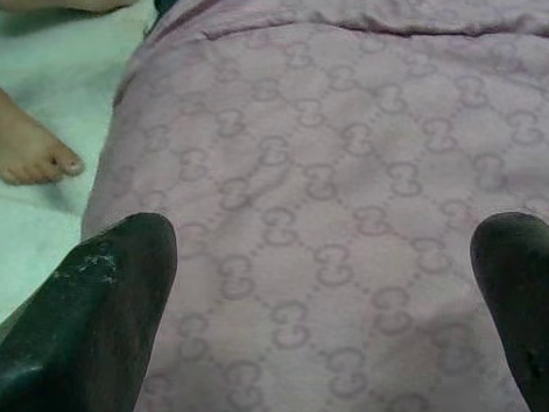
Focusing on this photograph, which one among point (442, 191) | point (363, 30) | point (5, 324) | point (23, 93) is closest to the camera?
point (5, 324)

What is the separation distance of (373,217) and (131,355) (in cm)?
11.0

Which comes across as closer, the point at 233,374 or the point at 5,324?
the point at 5,324

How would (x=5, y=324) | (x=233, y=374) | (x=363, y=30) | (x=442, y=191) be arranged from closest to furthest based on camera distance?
1. (x=5, y=324)
2. (x=233, y=374)
3. (x=442, y=191)
4. (x=363, y=30)

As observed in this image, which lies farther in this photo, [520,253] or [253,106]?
[253,106]

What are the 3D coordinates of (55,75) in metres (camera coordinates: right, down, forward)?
(-0.385, -0.231, 0.848)

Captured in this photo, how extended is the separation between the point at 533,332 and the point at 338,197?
0.337 ft

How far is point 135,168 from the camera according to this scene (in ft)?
0.659

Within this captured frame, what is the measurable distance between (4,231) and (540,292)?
0.755 metres

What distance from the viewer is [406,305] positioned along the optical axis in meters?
0.147

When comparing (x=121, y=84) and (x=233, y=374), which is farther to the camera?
(x=121, y=84)

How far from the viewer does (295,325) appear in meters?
0.149

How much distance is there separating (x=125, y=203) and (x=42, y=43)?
0.833m

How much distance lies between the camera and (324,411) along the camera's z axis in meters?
0.141

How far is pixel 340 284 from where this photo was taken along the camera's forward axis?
15.4cm

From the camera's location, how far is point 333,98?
19.9cm

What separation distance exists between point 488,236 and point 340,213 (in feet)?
0.259

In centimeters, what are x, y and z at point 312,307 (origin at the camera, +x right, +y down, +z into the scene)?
(1.2, 3.3, 15.1)

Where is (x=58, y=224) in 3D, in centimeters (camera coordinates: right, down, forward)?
(-31.2, 2.6, 69.9)

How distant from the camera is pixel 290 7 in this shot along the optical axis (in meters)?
0.240

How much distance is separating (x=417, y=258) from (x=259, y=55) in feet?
0.400

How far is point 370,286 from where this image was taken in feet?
0.500

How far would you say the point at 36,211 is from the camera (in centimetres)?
70.9
